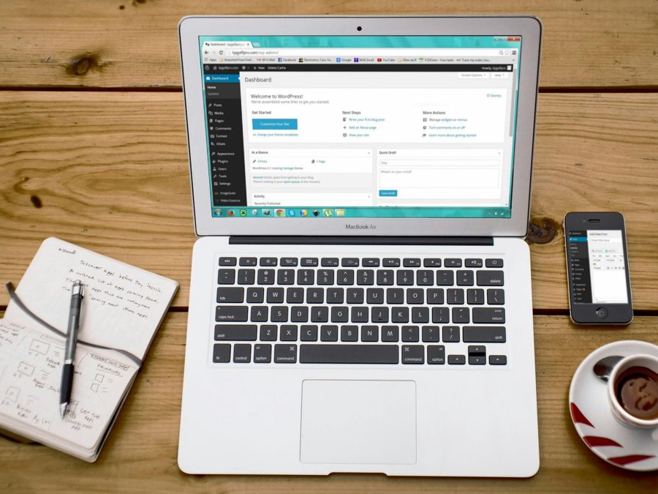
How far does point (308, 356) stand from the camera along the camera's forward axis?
71 cm

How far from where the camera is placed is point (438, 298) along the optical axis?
731 mm

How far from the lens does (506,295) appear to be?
0.73m

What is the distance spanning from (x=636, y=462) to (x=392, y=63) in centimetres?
58

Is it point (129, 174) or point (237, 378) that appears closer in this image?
point (237, 378)

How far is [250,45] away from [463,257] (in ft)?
1.31

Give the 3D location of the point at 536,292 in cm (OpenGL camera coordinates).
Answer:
(29, -6, -76)

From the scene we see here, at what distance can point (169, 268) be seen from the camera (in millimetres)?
795

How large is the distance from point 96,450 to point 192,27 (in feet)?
1.80

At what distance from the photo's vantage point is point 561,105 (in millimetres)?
830

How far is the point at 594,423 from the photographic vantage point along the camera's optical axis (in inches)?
26.5

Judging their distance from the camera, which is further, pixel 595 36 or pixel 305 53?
pixel 595 36

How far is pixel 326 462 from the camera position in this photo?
26.7 inches

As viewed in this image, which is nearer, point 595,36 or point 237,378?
point 237,378

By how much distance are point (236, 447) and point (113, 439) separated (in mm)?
168

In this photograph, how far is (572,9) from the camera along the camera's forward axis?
33.5 inches

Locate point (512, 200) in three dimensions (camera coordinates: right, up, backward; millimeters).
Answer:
(249, 64, -734)

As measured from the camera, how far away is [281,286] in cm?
75

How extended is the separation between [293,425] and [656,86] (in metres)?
0.74

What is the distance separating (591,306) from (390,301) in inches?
11.0

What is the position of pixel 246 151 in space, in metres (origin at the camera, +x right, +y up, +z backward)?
(-0.11, 0.13, -0.74)
